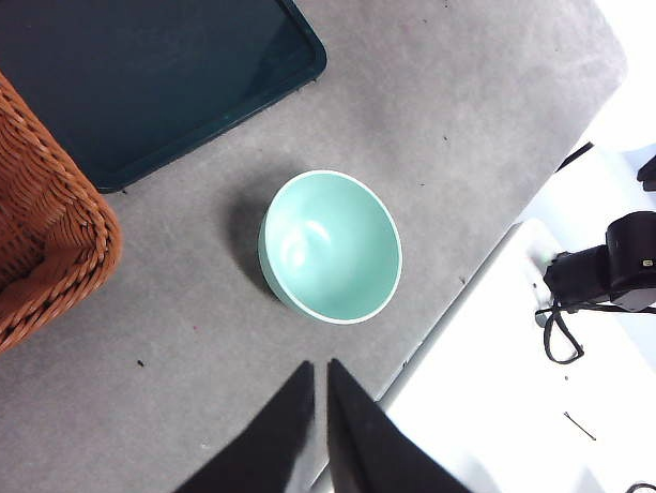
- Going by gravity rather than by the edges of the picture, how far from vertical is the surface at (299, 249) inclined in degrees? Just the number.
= 86
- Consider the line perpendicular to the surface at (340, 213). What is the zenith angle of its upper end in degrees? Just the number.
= 58
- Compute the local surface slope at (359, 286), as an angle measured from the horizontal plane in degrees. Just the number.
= 46
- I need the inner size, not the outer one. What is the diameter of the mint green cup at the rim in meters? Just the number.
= 0.115
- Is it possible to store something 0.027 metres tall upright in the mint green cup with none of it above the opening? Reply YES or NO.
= YES
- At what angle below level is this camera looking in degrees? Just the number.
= 56
